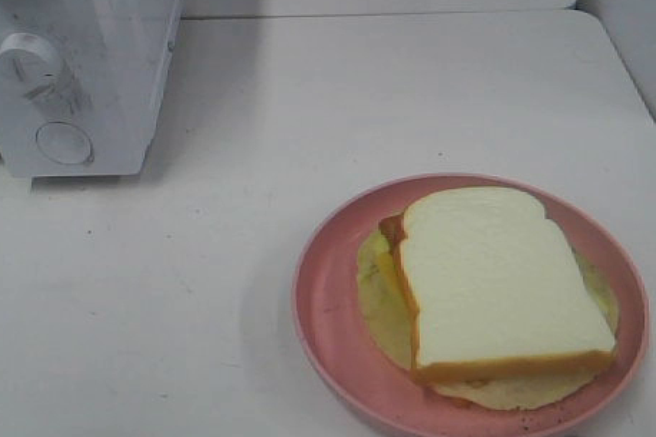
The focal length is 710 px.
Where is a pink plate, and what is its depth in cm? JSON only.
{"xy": [341, 351], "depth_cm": 42.9}
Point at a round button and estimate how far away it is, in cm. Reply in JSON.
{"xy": [65, 143], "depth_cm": 49.1}
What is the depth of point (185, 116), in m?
0.59
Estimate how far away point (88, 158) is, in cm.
50.0
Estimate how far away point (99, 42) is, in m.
0.43
